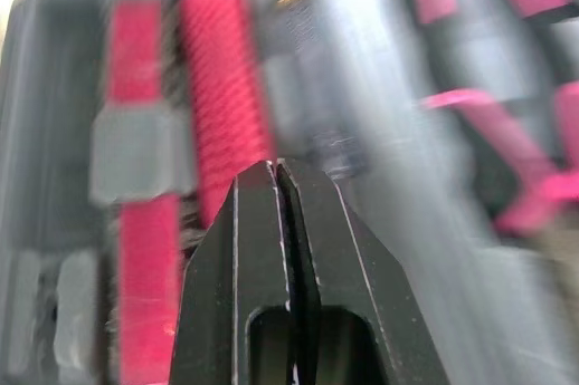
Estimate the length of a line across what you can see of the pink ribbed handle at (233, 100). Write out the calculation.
Physical size ≈ 2.0 cm
Edge pixels: (192, 104), (261, 98)
Size in pixels = √((261 − 192)² + (104 − 98)²) = 69 px
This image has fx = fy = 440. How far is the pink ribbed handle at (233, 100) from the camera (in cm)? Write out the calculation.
Distance = focal length × physical size / size in pixels = 440 × 2.0 / 69 = 12.8 cm
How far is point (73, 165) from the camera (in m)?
0.125
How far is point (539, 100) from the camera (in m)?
0.122
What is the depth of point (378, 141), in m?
0.121
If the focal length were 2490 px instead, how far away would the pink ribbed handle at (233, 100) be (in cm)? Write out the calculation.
Distance = focal length × physical size / size in pixels = 2490 × 2.0 / 69 = 72.2 cm
